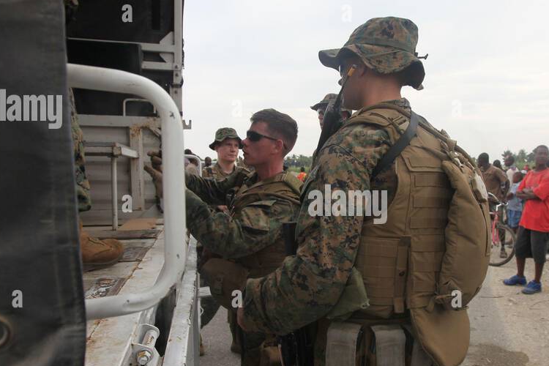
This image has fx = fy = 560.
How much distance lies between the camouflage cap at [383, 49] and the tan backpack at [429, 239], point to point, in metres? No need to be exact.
0.5 m.
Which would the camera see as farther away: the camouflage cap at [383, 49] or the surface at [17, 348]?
The camouflage cap at [383, 49].
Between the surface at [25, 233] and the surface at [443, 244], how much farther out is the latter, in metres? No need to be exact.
0.7 m.
